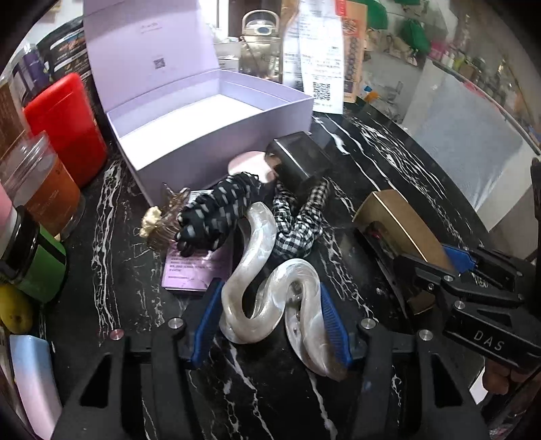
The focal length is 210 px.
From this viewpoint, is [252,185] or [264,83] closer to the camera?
[252,185]

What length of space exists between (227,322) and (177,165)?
12.7cm

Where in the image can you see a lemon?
(13, 310)

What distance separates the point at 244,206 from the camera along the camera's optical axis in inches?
5.10

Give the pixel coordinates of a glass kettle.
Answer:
[260, 43]

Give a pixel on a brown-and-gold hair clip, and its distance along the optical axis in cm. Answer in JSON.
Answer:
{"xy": [163, 220], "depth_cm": 12.5}

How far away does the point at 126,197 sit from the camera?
188mm

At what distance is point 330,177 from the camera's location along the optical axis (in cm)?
21.7

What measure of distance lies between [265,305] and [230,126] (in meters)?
0.15

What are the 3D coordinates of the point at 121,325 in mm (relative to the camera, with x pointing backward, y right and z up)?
(-118, -115, -75)

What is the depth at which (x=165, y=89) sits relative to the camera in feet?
0.84

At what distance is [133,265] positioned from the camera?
0.15 metres

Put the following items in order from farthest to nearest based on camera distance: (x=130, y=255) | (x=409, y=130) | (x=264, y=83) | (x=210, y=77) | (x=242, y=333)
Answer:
(x=409, y=130), (x=210, y=77), (x=264, y=83), (x=130, y=255), (x=242, y=333)

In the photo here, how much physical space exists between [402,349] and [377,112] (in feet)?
1.53

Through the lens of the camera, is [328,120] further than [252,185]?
Yes

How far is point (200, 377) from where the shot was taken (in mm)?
107

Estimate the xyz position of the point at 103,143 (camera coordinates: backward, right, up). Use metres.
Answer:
(-0.206, -0.237, 0.121)

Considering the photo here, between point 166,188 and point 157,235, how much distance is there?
1.60 inches

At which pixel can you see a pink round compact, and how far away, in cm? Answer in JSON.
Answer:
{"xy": [248, 164], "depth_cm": 18.7}

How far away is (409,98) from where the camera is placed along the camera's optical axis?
4.564 ft

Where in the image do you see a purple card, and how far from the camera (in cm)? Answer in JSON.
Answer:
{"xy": [194, 267], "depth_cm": 13.5}

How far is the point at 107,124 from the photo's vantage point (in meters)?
0.23
